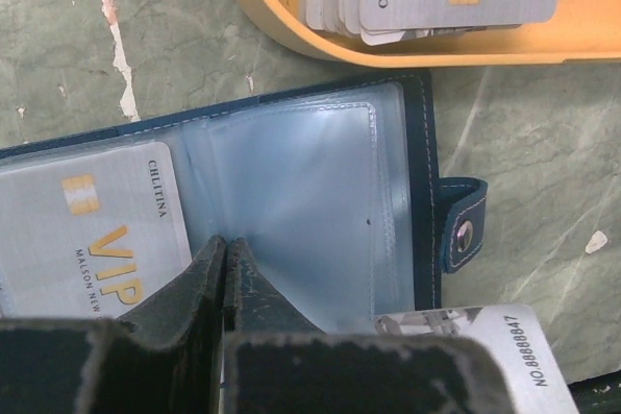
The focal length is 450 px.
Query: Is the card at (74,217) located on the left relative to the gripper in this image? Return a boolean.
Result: true
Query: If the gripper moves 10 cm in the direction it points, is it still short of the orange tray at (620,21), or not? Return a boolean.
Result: false
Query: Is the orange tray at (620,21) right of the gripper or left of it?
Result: right
